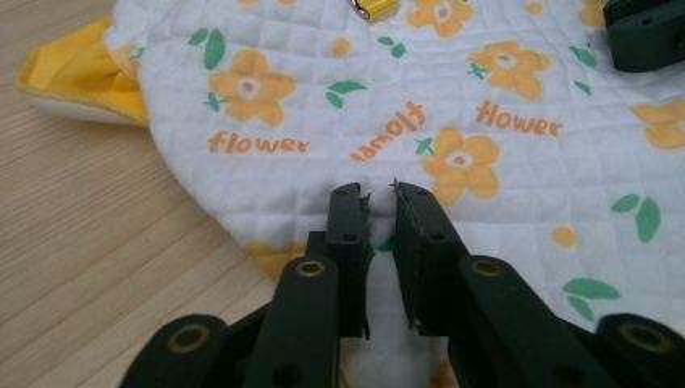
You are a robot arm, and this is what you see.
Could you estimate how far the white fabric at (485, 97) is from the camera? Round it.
Estimated at 0.12 metres.
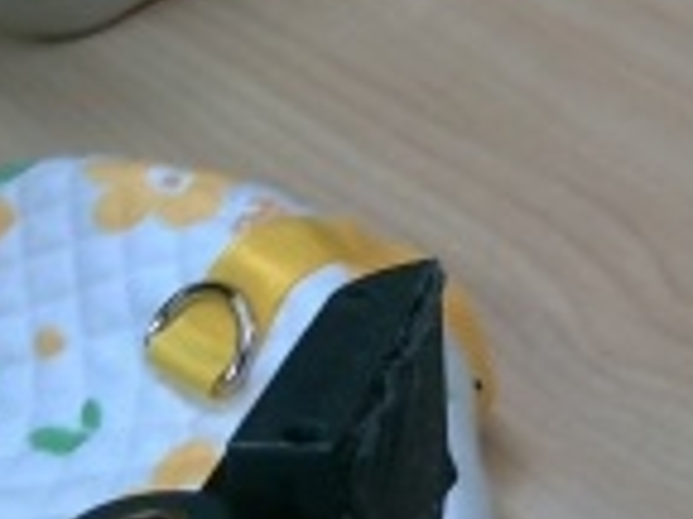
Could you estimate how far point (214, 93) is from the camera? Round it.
Estimated at 0.35 metres.
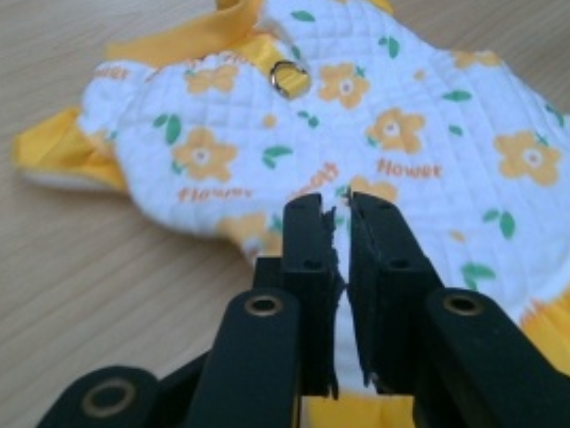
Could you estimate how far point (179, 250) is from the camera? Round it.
Estimated at 0.20 metres.
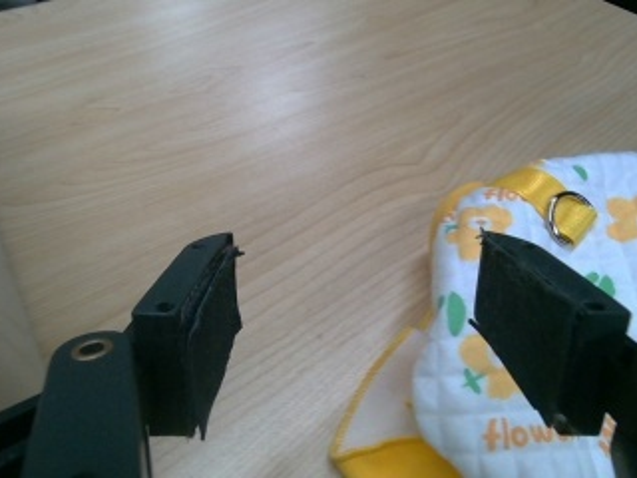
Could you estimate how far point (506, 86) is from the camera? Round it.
Estimated at 0.34 metres.
